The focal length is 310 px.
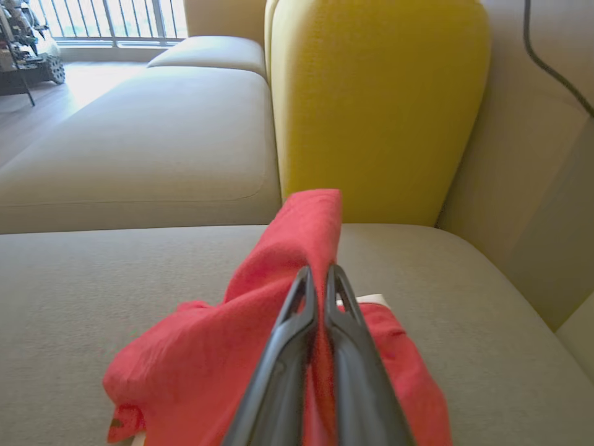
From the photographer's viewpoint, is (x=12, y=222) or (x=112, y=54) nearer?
(x=12, y=222)

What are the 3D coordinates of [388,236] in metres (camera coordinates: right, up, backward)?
(0.138, -0.021, -0.449)

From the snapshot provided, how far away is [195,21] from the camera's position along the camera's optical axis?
2458 mm

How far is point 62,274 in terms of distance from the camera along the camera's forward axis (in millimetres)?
341

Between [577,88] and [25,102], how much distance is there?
285.1 centimetres

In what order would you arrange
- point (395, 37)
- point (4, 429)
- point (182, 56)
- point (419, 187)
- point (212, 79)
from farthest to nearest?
point (182, 56) → point (212, 79) → point (419, 187) → point (395, 37) → point (4, 429)

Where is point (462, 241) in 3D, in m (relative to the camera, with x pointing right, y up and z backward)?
(0.256, -0.028, -0.456)

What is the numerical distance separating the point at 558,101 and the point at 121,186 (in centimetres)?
66.9

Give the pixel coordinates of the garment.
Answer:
(266, 285)

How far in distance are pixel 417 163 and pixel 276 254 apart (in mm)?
450

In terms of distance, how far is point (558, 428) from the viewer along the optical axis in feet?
0.72

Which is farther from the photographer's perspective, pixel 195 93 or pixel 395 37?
pixel 195 93

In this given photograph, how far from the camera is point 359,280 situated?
35.2cm

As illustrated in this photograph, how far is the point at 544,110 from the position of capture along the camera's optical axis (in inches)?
14.69

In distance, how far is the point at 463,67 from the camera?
42.7 centimetres

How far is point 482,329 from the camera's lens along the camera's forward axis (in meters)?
0.30

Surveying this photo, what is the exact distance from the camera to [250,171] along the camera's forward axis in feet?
2.08

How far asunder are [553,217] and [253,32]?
2.57 metres

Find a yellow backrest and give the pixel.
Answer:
(377, 105)
